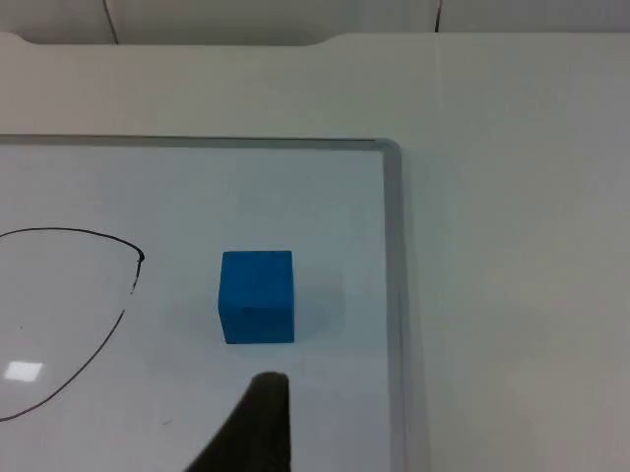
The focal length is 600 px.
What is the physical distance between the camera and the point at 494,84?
60.9cm

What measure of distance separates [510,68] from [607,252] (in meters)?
0.25

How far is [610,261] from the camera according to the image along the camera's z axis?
0.46m

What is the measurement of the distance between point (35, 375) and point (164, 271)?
0.385 ft

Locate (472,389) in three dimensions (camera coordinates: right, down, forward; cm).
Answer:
(10.6, 9.2, 40.3)

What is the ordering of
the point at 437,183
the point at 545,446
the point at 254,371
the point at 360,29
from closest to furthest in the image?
1. the point at 545,446
2. the point at 254,371
3. the point at 437,183
4. the point at 360,29

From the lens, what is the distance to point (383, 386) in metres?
0.41

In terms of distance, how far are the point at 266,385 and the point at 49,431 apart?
348mm

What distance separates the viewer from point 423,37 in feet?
2.19

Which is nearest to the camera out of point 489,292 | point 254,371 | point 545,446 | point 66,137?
point 545,446

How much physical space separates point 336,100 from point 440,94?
0.342 feet

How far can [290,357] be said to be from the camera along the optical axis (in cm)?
42.4

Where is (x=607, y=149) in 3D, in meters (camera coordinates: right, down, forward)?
(0.262, -0.092, 0.540)

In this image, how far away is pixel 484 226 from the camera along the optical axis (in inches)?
19.37

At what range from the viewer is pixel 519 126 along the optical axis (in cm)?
56.7

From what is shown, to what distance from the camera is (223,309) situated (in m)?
0.39

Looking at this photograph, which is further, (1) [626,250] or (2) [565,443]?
(1) [626,250]

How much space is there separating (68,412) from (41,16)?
0.53 meters

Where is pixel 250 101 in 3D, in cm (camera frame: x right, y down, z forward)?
(-6.5, -15.5, 61.4)

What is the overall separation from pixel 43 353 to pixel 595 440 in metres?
0.38

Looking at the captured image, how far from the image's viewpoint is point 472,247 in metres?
0.48

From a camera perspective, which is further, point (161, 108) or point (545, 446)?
point (161, 108)

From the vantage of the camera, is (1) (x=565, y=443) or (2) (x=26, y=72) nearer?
(1) (x=565, y=443)
